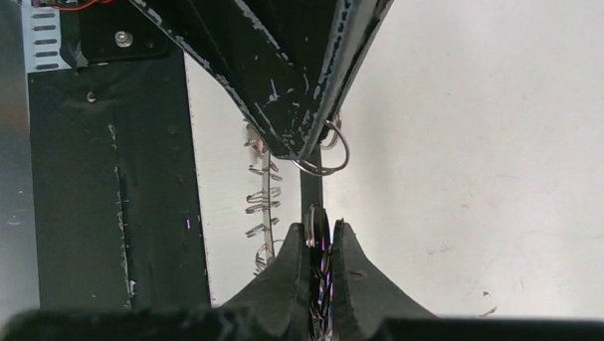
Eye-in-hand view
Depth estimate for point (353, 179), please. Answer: 370 millimetres
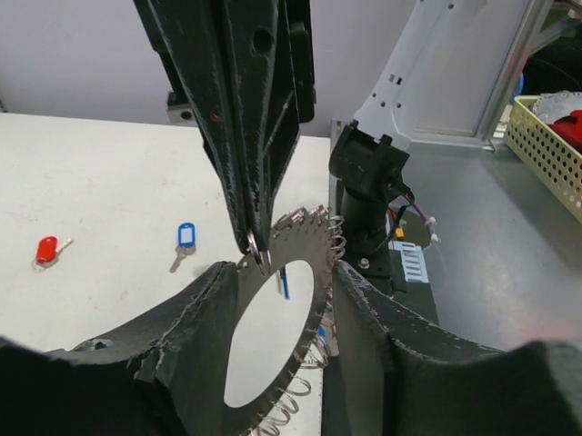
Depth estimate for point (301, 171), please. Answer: 647 millimetres
